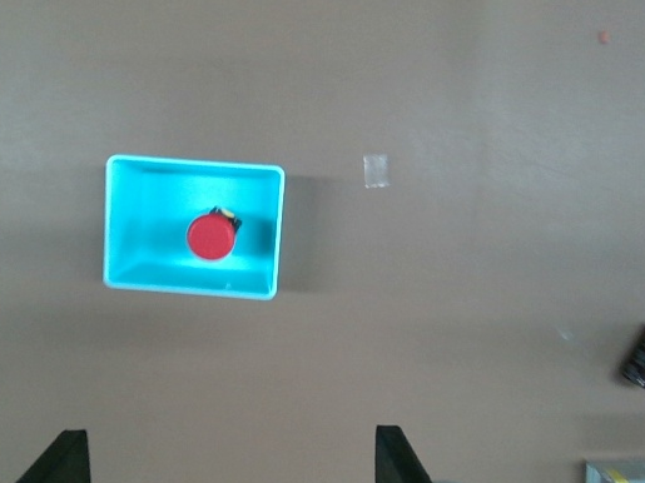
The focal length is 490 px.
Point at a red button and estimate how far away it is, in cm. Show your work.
Pixel: (209, 237)
Opposite edges: (187, 237), (234, 237)
Size in the image = 234 - 187 = 47 px
Real size ≈ 3.8 cm
Distance from the camera = focal length * real size / size in the image = 490 * 3.8 / 47 = 39.6 cm
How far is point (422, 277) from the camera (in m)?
0.465
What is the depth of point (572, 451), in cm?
48.5
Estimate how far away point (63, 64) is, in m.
0.447
